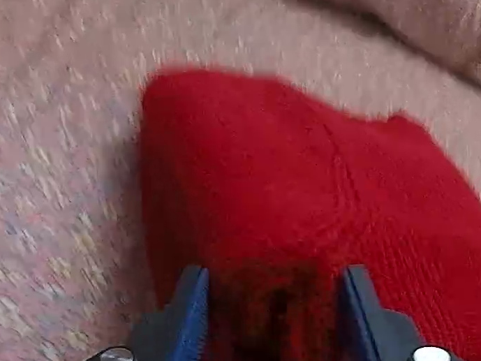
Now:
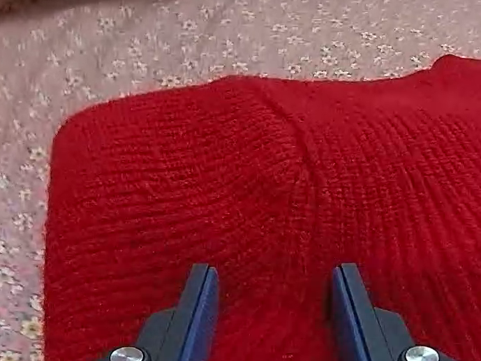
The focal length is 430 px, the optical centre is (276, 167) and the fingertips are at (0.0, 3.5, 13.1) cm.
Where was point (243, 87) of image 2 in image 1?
[289, 90]
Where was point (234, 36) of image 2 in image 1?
[244, 37]
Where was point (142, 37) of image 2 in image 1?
[170, 4]
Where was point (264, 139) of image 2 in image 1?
[306, 141]
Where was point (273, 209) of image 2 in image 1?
[306, 205]
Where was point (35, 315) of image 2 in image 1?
[86, 230]
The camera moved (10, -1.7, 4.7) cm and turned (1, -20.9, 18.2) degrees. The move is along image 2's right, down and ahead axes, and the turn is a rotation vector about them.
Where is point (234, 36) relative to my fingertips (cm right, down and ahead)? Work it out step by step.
In image 1: (244, 37)
Lens distortion: small
Without the rotation = (244, 37) rotated by (-1, 20.9, -18.2) degrees = (362, 34)
Shift in x = 362 - 234 = 128 px
Pixels from centre = 362 - 276 = 86 px
Depth = (focal length · move right - pixels from centre · move ahead) / shift = (430 · 10 - 86 · 4.7) / 128 = (4300 - 404.2) / 128 = 3895.8 / 128 = 30.4 cm
Right of the camera ≈ -3.1 cm
Down from the camera ≈ -9.6 cm
Offset = (right, down, depth) - fingertips = (-3.1, -9.6, 30.4) - (0.0, 3.5, 13.1) = (-3.1, -13.1, 17.3) cm
Is that point where the fingertips would close? no
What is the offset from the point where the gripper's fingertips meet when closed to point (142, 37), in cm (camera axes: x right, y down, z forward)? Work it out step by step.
In image 1: (170, 4)
Lens distortion: significant, but it mostly cancels in the depth
Without the rotation = (170, 4) rotated by (-1, 20.9, -18.2) degrees = (284, 34)
Shift in x = 284 - 142 = 142 px
Pixels from centre = 284 - 276 = 8 px
Depth = (focal length · move right - pixels from centre · move ahead) / shift = (430 · 10 - 8 · 4.7) / 142 = (4300 - 37.6) / 142 = 4262.4 / 142 = 30.0 cm
Right of the camera ≈ -10.0 cm
Down from the camera ≈ -9.7 cm
Offset = (right, down, depth) - fingertips = (-10.0, -9.7, 30.0) - (0.0, 3.5, 13.1) = (-10.0, -13.2, 16.9) cm
Is that point where the fingertips would close? no
